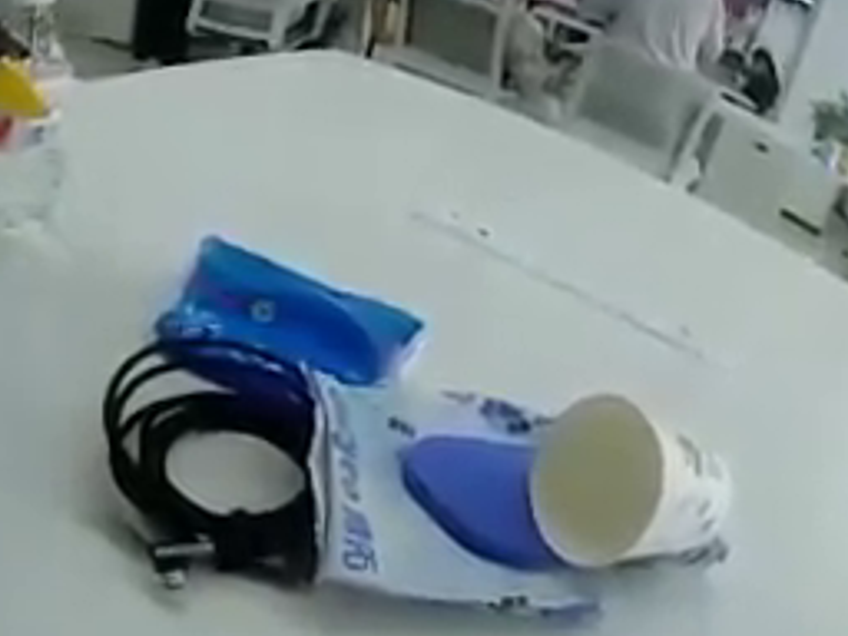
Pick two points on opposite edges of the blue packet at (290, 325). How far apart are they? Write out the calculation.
Real span ≈ 12.7 cm
Opposite edges: (187, 285), (403, 370)
Apparent span = √((403 − 187)² + (370 − 285)²) = 232 px
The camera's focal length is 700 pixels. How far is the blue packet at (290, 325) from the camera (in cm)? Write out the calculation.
Depth = focal length × real span / apparent span = 700 × 12.7 / 232 = 38.3 cm
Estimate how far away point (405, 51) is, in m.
2.428
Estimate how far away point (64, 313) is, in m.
0.379
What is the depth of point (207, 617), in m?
0.250
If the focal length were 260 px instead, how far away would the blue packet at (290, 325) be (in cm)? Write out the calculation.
Depth = focal length × real span / apparent span = 260 × 12.7 / 232 = 14.2 cm
